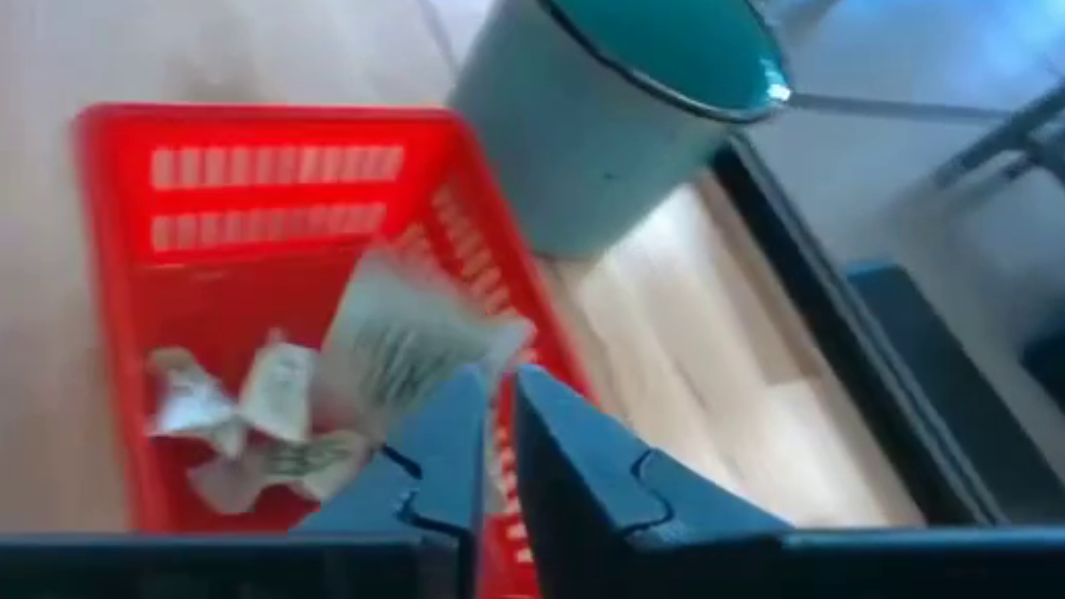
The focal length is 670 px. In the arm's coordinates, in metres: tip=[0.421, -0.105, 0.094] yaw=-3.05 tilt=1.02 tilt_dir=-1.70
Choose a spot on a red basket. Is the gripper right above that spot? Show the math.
Red basket: pixel (243, 196)
Going straight down, the gripper lands at: (364, 556)
Gap right in the picture ≈ -0.053 m
Gap up in the picture ≈ 0.092 m
Picture right, in the arm's axes = (cos(yaw), sin(yaw)) = (cos(-3.05), sin(-3.05)) = (-0.996, -0.091)
Picture up, in the arm's axes = (-sin(yaw), cos(yaw)) = (0.091, -0.996)
Move = gap right * picture right + gap up * picture up = -0.053 * (-0.996, -0.091) + 0.092 * (0.091, -0.996) = (0.061, -0.087) m
Target = tip + move = (0.421, -0.105) + (0.061, -0.087) = (0.482, -0.192) m
Length of the move = sqrt(0.061^2 + (-0.087)^2) = 0.106 m
Lined up (within 0.02 m)? 0.106 >= 0.02, so no
